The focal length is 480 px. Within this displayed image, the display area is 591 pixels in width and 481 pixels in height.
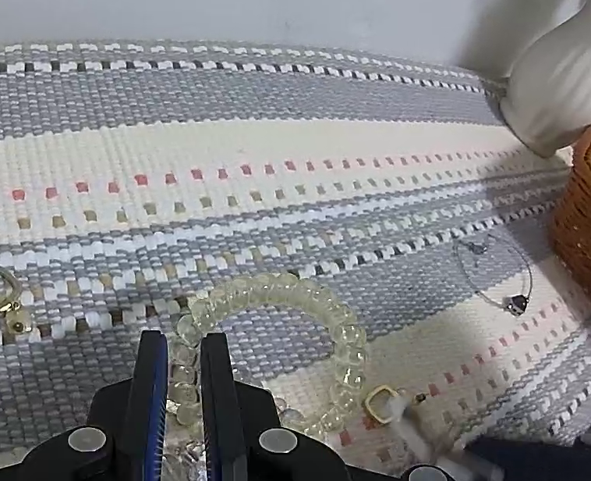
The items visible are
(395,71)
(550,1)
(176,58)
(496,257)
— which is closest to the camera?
(176,58)

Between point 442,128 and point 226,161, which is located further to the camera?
point 442,128

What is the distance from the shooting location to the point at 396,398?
7.35 inches

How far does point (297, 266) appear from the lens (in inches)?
8.09

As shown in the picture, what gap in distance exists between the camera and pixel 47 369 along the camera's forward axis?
5.29 inches

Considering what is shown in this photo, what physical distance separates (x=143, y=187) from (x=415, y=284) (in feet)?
0.446

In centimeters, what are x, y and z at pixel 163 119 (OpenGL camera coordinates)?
(-6.0, 5.6, -21.3)

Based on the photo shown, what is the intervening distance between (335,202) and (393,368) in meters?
0.087

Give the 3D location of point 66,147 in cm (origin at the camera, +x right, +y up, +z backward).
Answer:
(-9.4, 3.9, -18.1)

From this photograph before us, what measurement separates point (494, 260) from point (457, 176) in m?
0.067

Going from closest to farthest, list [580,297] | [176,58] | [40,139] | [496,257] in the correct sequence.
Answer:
1. [40,139]
2. [176,58]
3. [496,257]
4. [580,297]

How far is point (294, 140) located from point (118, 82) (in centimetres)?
9.5

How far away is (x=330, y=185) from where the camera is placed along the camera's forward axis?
0.245m

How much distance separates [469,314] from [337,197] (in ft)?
0.302

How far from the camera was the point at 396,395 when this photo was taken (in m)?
0.187

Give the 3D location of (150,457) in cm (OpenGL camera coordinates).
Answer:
(-2.4, -3.9, -7.7)

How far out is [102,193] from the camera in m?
0.179

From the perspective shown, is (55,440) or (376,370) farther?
(376,370)

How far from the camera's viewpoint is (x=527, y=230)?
316mm

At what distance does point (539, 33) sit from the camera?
17.53 inches

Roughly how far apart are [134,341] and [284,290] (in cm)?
5.8

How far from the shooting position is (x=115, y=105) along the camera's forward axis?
204mm

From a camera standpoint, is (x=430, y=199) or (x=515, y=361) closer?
(x=515, y=361)
